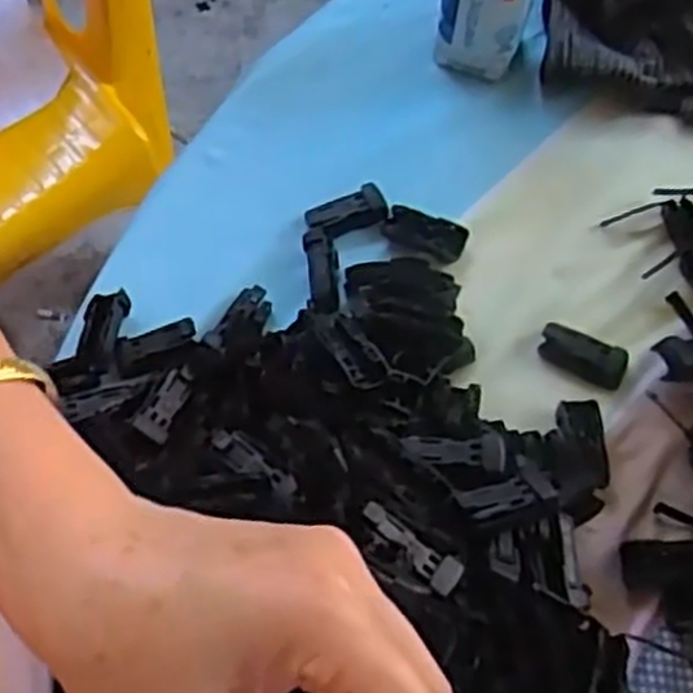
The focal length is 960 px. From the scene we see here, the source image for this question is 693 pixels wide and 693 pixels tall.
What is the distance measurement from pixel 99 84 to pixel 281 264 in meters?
0.668

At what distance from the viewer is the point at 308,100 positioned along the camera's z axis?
0.595m

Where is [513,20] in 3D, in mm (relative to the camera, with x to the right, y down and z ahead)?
(97, -190, 559)

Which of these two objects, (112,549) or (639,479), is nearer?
(112,549)

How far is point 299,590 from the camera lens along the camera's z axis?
222 mm

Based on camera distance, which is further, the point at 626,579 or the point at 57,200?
the point at 57,200

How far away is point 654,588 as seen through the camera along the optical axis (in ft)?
1.586

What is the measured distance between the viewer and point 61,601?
0.224m

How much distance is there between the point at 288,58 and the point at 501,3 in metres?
0.138

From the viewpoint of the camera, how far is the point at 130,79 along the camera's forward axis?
1.090 metres

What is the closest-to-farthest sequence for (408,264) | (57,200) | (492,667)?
(492,667) → (408,264) → (57,200)

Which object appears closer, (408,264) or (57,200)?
(408,264)

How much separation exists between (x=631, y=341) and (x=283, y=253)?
202 millimetres

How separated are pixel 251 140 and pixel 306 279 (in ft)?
0.340

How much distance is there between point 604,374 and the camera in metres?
0.526

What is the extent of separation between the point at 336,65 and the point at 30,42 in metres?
0.678

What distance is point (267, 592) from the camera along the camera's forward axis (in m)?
0.221

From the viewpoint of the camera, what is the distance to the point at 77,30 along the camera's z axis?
3.615 feet

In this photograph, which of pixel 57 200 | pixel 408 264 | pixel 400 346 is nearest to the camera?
pixel 400 346

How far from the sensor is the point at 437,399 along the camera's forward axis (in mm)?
455

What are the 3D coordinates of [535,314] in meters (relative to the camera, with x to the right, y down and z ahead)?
(0.105, -0.018, 0.540)

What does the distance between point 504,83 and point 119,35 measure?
0.597 m

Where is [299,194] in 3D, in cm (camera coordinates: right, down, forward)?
(-2.8, -9.1, 57.0)
